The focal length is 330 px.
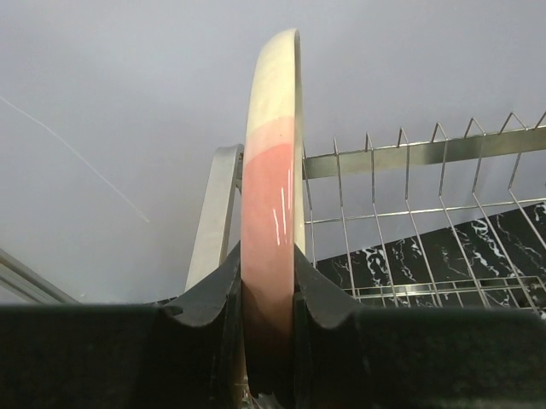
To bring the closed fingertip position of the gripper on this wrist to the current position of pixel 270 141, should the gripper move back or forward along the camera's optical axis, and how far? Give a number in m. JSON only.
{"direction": "back", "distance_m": 0.042}

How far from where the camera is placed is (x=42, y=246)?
0.503 metres

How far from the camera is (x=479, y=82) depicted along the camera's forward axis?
42.5cm

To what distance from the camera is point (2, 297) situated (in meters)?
0.494

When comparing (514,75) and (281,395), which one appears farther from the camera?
(514,75)

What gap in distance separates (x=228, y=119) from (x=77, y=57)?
0.539 feet

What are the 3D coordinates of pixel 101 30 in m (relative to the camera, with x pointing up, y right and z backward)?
(0.168, -0.164, -0.312)

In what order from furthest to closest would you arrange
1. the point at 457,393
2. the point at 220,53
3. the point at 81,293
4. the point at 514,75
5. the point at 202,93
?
the point at 81,293 → the point at 514,75 → the point at 202,93 → the point at 220,53 → the point at 457,393

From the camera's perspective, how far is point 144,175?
1.440ft

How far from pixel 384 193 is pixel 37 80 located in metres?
0.490

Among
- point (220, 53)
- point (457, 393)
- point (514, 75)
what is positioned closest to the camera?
point (457, 393)

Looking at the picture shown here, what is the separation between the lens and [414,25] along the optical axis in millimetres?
358

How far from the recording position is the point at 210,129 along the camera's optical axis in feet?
1.335

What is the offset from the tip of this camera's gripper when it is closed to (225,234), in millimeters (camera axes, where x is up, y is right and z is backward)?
(2, -29, -62)

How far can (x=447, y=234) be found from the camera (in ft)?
2.126

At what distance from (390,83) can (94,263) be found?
53.1 centimetres

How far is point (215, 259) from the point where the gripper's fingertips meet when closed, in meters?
0.060

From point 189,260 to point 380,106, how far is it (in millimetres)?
401

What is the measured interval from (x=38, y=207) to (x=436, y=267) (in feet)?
2.129

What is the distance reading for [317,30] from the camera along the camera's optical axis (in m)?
0.345

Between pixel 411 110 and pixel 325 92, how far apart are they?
0.127 metres

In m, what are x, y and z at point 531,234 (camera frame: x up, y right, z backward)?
(-0.051, 0.480, -0.613)

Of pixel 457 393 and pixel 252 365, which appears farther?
pixel 252 365

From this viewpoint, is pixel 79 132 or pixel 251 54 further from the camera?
pixel 79 132

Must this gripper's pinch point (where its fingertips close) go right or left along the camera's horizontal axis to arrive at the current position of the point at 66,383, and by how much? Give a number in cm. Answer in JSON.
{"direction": "left", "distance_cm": 1.7}

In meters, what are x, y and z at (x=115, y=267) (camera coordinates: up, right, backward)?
(-0.105, -0.276, -0.574)

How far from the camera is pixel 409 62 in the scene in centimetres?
38.9
